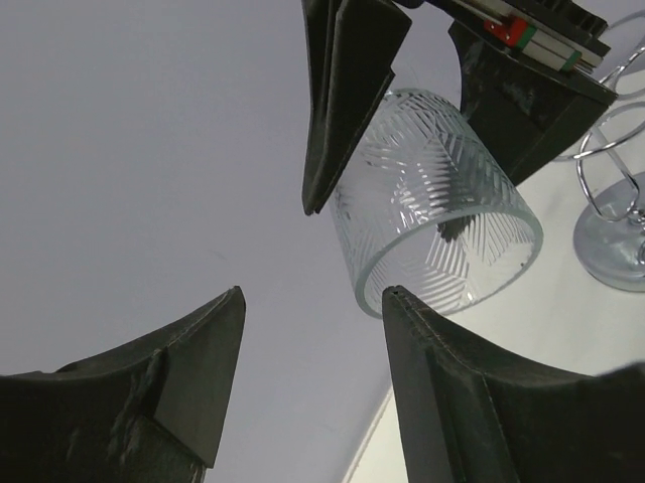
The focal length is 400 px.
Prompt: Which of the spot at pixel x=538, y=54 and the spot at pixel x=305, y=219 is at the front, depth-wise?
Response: Should be the spot at pixel x=538, y=54.

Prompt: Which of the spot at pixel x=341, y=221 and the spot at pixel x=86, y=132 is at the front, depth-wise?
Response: Should be the spot at pixel x=341, y=221.

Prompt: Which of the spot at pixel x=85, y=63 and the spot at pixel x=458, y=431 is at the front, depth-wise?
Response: Should be the spot at pixel x=458, y=431.

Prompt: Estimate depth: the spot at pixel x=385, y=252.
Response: It's about 12.8 centimeters away.

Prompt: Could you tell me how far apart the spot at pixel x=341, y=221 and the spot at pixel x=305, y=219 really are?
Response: approx 38.0 centimeters

